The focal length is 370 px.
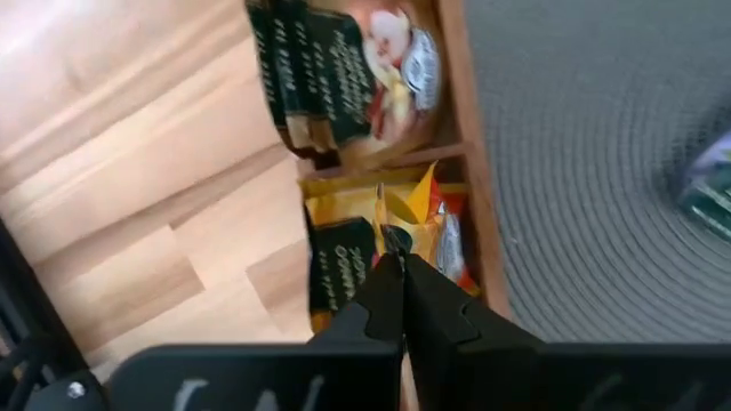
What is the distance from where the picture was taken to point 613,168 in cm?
18.7

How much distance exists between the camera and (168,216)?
0.223m

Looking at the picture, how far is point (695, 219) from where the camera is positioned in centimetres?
18.4

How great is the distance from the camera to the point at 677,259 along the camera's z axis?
18.7 centimetres

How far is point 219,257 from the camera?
222 millimetres

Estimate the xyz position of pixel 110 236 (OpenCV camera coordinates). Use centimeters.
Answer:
(-16.2, 1.7, 23.0)

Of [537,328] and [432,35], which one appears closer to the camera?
[432,35]

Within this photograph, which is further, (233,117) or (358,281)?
(233,117)

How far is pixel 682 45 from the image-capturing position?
17.7 centimetres

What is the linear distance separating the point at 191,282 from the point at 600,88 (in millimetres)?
252

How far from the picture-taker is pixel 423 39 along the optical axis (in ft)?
0.480

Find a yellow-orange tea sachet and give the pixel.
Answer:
(402, 217)

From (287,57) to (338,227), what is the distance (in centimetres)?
6.1

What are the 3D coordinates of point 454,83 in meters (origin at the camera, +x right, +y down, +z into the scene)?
(0.034, -0.050, 0.148)

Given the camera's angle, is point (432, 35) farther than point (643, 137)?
No

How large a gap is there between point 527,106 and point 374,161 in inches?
3.91

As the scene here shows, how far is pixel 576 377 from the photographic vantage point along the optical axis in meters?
0.036
